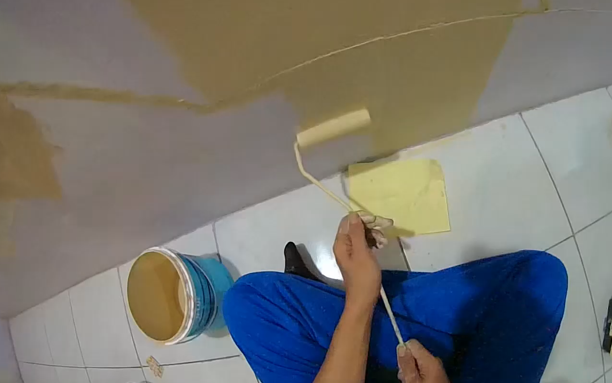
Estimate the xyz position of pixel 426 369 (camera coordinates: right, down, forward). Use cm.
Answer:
(14.8, 23.7, 31.2)

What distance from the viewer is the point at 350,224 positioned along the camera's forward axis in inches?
15.94

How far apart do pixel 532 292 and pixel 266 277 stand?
452 millimetres

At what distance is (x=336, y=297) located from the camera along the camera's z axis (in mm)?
467

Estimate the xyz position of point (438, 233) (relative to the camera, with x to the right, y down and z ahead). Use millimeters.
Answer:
(269, 86, 555)

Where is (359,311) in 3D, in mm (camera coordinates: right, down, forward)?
(66, 158, 360)

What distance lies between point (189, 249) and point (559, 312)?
0.831 metres

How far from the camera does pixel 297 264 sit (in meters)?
0.575

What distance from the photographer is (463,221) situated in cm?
54.4

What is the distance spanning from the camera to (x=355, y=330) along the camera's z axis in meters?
0.356

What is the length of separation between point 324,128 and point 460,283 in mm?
348

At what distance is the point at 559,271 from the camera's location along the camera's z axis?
360mm

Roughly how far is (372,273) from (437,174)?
12.78 inches

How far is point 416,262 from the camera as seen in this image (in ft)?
1.831

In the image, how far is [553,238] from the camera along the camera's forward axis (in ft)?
1.562

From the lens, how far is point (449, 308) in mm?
426

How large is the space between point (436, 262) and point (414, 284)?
9.7 cm
